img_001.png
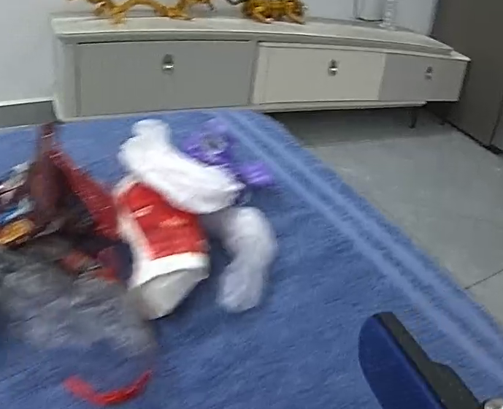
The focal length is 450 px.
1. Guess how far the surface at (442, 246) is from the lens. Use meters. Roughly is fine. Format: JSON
{"answer_m": 1.2}
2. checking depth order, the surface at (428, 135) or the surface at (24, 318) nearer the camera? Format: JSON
{"answer": "surface at (24, 318)"}
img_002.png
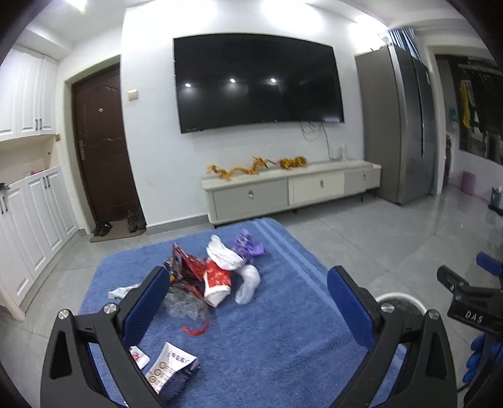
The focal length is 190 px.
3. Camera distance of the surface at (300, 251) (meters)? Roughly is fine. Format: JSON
{"answer_m": 0.4}
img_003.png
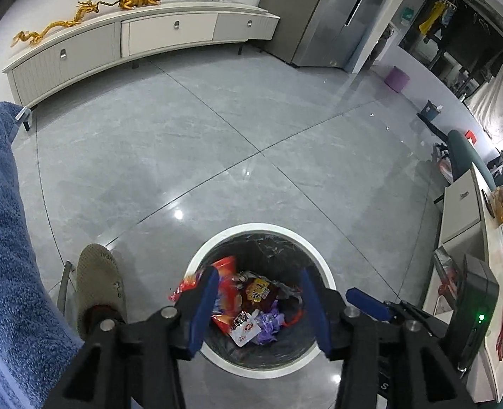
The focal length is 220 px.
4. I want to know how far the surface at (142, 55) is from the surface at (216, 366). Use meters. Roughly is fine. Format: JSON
{"answer_m": 1.4}
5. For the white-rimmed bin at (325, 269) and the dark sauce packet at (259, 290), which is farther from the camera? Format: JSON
{"answer": "dark sauce packet"}
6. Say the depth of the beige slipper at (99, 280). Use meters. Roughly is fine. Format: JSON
{"answer_m": 0.4}
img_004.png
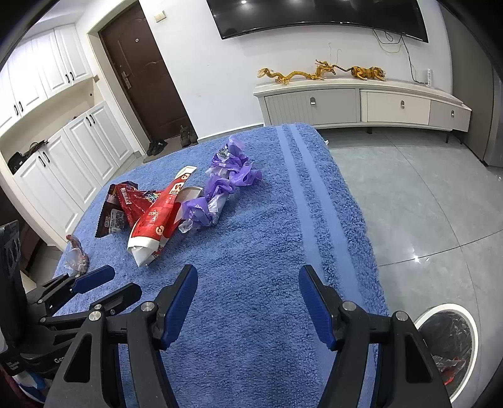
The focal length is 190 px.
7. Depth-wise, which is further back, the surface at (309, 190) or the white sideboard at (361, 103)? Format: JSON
{"answer": "white sideboard at (361, 103)"}
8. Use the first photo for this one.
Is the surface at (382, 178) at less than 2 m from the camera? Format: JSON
{"answer": true}
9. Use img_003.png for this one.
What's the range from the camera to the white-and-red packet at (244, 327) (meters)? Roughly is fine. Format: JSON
{"answer_m": 0.4}
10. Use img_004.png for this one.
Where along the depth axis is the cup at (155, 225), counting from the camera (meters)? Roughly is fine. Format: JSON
{"answer_m": 0.2}
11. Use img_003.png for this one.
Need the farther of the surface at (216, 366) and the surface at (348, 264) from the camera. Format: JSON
{"answer": "surface at (348, 264)"}
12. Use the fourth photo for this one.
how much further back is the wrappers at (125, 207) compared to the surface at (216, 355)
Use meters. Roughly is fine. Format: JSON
{"answer_m": 0.1}
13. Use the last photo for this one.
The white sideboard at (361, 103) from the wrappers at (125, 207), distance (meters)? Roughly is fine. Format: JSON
{"answer_m": 1.3}
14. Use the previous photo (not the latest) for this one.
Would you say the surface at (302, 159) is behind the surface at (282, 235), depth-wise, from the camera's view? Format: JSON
{"answer": true}
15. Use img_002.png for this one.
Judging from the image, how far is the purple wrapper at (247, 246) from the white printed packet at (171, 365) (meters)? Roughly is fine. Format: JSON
{"answer_m": 0.3}
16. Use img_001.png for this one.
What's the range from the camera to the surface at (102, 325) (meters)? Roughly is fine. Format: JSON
{"answer_m": 0.2}
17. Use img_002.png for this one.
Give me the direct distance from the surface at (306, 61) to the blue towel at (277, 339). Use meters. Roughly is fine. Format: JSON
{"answer_m": 2.0}
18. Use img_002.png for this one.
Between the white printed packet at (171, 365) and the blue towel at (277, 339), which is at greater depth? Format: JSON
{"answer": "blue towel"}
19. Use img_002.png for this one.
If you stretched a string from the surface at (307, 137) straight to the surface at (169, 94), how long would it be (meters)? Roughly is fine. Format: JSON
{"answer_m": 1.3}
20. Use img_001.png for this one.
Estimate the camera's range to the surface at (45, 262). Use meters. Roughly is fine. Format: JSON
{"answer_m": 0.3}
